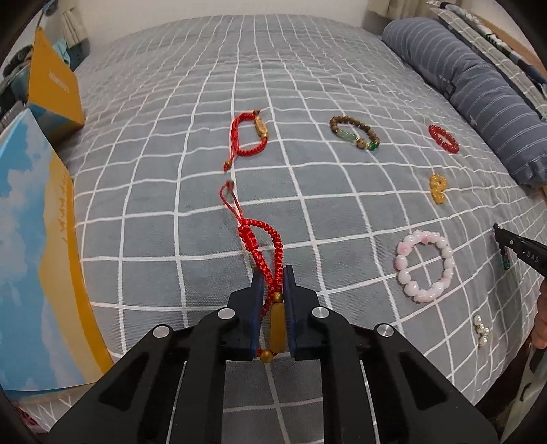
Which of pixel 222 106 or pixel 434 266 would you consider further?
pixel 222 106

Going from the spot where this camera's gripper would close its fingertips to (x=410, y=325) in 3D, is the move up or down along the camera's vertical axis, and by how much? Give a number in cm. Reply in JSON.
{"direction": "down", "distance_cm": 4.3}

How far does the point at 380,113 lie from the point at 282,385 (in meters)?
0.364

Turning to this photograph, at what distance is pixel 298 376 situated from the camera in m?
0.108

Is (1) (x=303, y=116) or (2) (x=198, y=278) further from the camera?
(1) (x=303, y=116)

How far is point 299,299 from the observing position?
0.085 metres

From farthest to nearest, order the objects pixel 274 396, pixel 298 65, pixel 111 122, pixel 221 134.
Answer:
pixel 298 65 > pixel 111 122 > pixel 221 134 > pixel 274 396

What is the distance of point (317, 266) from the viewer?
14.4cm

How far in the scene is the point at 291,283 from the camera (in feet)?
0.321

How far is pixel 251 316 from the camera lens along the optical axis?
75 mm

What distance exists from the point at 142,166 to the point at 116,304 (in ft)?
0.435

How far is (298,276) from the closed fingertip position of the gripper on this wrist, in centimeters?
2.1

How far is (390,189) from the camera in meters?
0.181

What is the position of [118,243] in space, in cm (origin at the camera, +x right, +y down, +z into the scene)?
(-12.4, 1.5, 13.5)

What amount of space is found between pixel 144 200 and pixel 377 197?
0.207m

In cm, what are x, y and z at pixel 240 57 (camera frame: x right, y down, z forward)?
(-7.4, -39.1, 37.2)

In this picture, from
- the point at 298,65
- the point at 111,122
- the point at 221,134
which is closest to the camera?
the point at 221,134

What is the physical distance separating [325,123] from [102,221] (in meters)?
0.262

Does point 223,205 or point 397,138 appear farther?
point 397,138

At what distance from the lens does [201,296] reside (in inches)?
5.10

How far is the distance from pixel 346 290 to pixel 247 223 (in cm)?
8.5

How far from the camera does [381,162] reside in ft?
0.655

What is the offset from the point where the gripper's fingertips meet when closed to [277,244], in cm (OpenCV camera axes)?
(0.3, -2.2, 0.4)

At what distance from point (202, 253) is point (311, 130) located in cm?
17.5

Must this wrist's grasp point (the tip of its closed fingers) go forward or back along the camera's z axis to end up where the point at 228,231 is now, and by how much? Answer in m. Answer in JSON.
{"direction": "forward", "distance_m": 0.020}

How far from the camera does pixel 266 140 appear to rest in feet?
0.649

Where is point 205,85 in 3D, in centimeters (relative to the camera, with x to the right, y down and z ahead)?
(-10.9, -22.9, 27.8)
